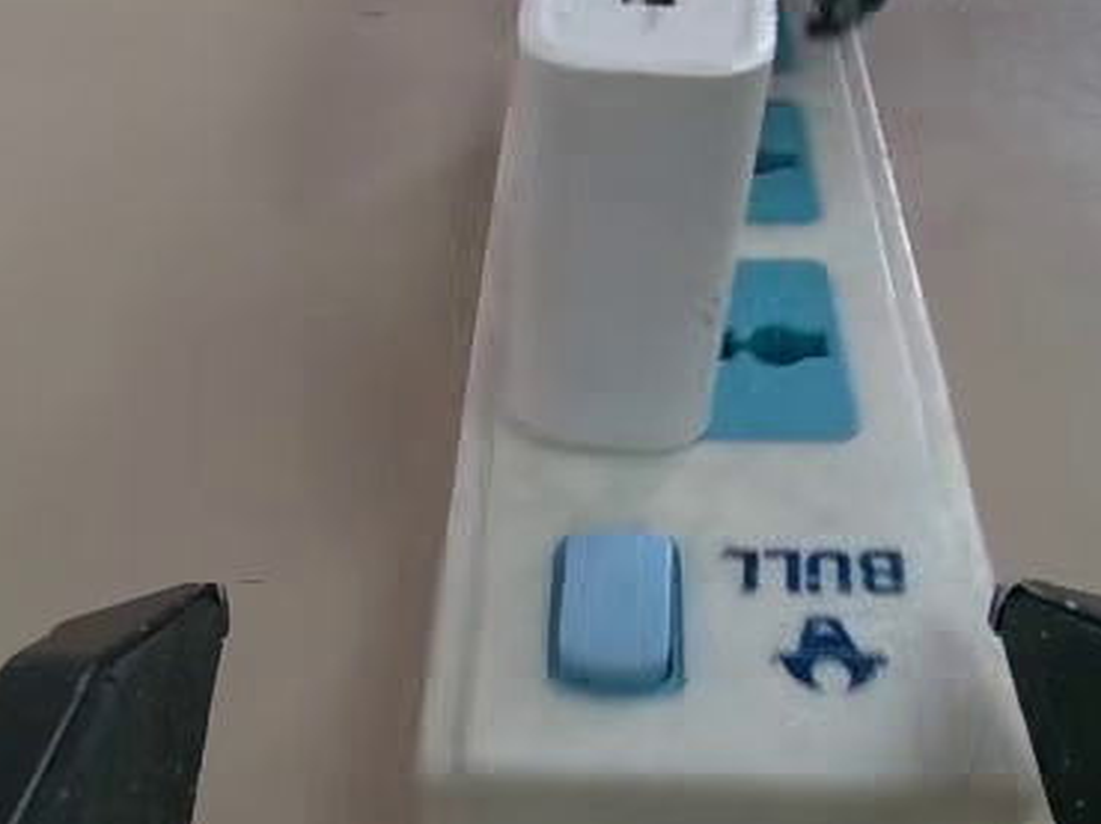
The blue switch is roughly 1.2 centimeters across.
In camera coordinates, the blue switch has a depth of 10.8 centimeters.
